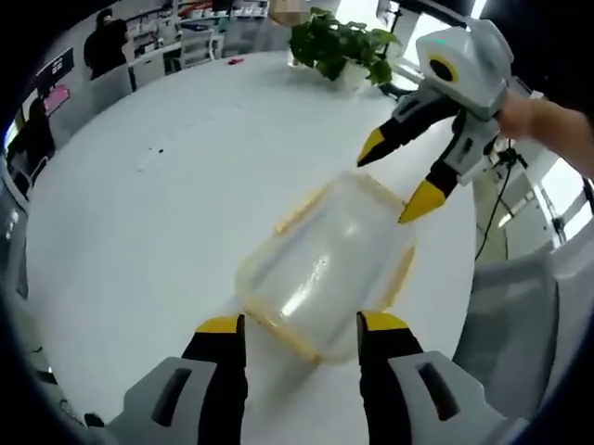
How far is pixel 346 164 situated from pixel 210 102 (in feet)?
1.21

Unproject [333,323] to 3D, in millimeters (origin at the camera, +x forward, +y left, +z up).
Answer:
(192, -34, -107)

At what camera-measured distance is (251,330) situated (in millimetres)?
174

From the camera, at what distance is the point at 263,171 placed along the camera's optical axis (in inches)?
11.15

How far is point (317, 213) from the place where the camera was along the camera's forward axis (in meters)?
0.26

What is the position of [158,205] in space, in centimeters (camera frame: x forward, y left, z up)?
(22.3, 20.3, 2.6)

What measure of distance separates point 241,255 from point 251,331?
8.5cm

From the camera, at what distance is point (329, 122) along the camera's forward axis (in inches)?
15.56

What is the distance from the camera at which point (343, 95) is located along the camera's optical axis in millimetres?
518

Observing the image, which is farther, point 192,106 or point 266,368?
point 192,106

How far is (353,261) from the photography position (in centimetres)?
23.3

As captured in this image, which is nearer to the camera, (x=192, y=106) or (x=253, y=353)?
(x=253, y=353)

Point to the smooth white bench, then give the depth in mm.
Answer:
(139,213), 211 mm

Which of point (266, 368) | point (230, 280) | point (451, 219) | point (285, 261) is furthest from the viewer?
point (451, 219)

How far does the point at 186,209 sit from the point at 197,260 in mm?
76

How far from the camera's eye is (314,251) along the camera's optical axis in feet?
0.76

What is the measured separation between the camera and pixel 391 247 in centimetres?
25.4

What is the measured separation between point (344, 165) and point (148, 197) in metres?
0.32
